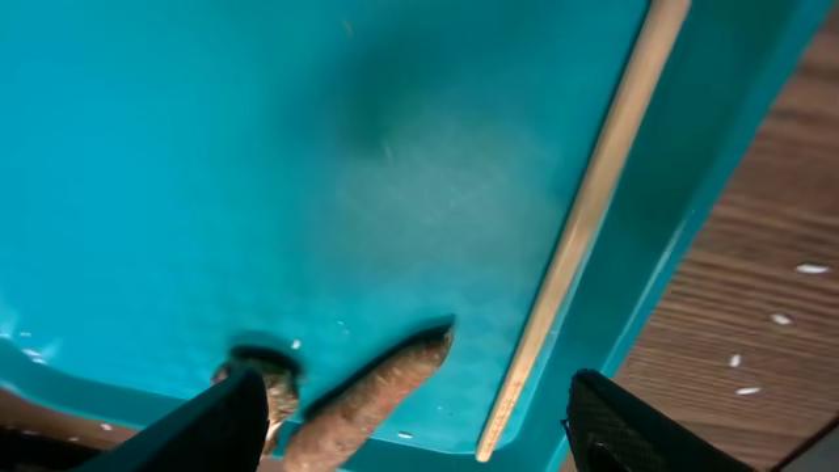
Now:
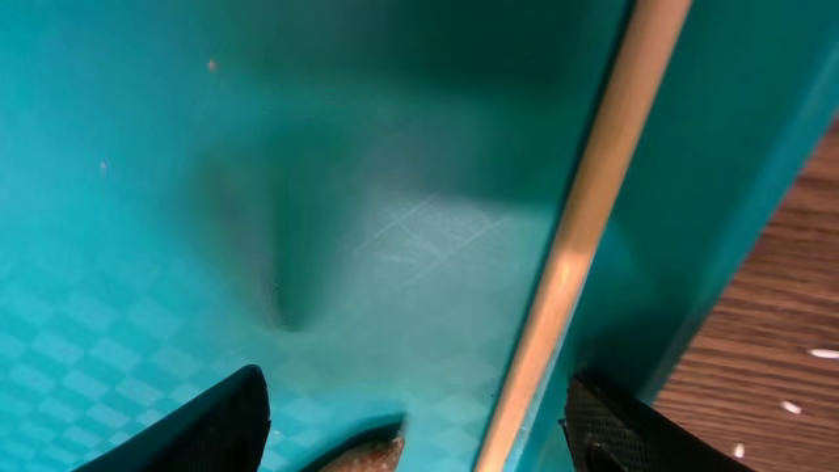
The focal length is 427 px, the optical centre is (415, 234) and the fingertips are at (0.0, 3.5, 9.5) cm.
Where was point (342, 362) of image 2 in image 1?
[402, 263]
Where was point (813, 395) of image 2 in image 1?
[797, 308]
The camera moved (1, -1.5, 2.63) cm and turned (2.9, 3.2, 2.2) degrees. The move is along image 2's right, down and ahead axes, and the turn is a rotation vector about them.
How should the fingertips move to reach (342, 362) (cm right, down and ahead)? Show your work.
Same point in image 1: (402, 263)
Lens distortion: small
With the camera's turn undone = (402, 263) rotated by (-2.9, -3.2, -2.2) degrees = (379, 286)
Parallax in y = 286 - 362 = -76 px
Pixels from centre = 286 - 234 = 52 px
Depth = (focal length * move down - pixels from centre * move ahead) / parallax = (427 * (-1.5) - 52 * 2.63) / (-76) = (-640.5 - 136.76) / (-76) = -777.26 / (-76) = 10.2 cm
Right of the camera = (x - centre x) * depth / focal length = (342 - 415) * 10.2 / 427 = -1.7 cm
Down from the camera = (y - centre y) * depth / focal length = (362 - 234) * 10.2 / 427 = 3.1 cm
Offset = (right, down, depth) - fingertips = (-1.7, 3.1, 10.2) - (0.0, 3.5, 9.5) = (-1.7, -0.4, 0.7) cm
Is that point where the fingertips would close? maybe
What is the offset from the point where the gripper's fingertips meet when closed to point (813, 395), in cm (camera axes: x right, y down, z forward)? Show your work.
Same point in image 1: (797, 308)
Lens distortion: small
With the camera's turn undone = (797, 308) rotated by (-2.9, -3.2, -2.2) degrees = (762, 313)
Parallax in y = 313 - 395 = -82 px
Pixels from centre = 313 - 234 = 79 px
Depth = (focal length * move down - pixels from centre * move ahead) / parallax = (427 * (-1.5) - 79 * 2.63) / (-82) = (-640.5 - 207.77) / (-82) = -848.27 / (-82) = 10.3 cm
Right of the camera = (x - centre x) * depth / focal length = (813 - 415) * 10.3 / 427 = 9.6 cm
Down from the camera = (y - centre y) * depth / focal length = (395 - 234) * 10.3 / 427 = 3.9 cm
Offset = (right, down, depth) - fingertips = (9.6, 3.9, 10.3) - (0.0, 3.5, 9.5) = (9.6, 0.4, 0.8) cm
Is that point where the fingertips would close? no
